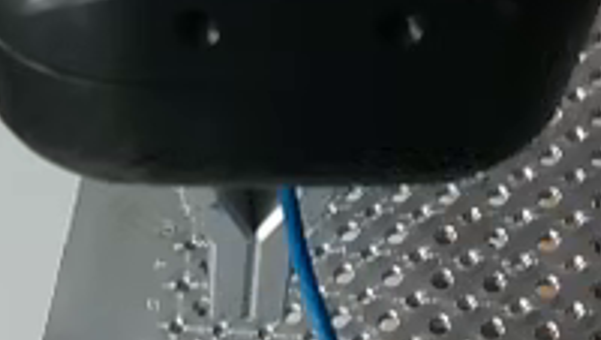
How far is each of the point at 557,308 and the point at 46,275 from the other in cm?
22.4

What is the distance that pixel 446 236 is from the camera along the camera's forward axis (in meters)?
0.400

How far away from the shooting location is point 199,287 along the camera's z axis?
401 mm

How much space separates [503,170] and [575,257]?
49 millimetres

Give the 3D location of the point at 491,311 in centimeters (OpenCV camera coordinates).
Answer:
(7.6, 5.7, 37.9)

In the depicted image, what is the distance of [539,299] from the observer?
379mm

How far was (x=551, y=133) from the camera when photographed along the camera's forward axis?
41.4cm

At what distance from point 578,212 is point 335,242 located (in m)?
0.099

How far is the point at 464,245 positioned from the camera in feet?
1.294

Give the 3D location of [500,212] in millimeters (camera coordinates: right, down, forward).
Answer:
(83, 18, 400)

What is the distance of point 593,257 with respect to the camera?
0.385 metres

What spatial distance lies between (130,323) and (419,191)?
14.0cm

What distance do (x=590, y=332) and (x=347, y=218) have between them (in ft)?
0.352

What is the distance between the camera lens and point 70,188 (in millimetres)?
441

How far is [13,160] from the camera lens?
0.454 m

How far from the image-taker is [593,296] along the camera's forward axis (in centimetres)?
37.7

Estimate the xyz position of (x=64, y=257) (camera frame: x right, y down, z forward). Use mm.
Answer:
(-110, 41, 418)
